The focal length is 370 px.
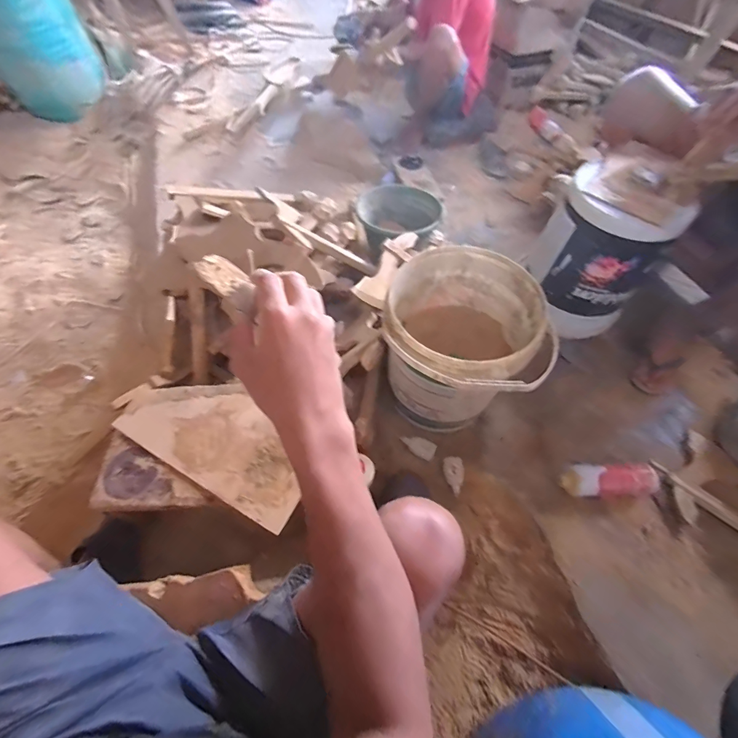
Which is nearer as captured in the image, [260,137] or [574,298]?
[574,298]

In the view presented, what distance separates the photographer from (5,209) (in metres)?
1.473

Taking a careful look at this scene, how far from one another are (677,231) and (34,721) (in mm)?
1263

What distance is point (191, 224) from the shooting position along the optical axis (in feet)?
3.049

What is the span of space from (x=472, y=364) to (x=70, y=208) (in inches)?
67.41

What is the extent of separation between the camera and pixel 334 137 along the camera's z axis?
1409 millimetres

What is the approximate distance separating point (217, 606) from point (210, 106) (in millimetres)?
2108

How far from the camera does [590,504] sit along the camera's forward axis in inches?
32.57

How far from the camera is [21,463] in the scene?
2.970 ft

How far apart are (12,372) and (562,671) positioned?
1.541m

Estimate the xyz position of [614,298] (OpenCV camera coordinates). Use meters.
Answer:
(0.617, -0.177, 0.941)

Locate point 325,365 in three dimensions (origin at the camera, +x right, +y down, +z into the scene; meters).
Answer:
(-0.035, -0.003, 0.305)

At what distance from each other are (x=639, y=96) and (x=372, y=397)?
1816 mm

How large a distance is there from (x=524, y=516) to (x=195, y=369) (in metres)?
0.812

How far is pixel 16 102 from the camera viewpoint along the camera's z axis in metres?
1.771

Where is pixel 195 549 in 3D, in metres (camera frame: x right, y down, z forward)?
(-0.373, 0.388, 0.803)

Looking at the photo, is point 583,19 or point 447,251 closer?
point 447,251

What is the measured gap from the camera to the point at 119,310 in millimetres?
1180

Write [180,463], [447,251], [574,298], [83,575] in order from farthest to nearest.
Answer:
[574,298] > [447,251] > [180,463] > [83,575]

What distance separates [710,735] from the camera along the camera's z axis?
2.013 feet

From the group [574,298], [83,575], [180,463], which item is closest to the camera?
[83,575]

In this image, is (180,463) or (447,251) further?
(447,251)

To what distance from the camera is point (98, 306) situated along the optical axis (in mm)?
1187
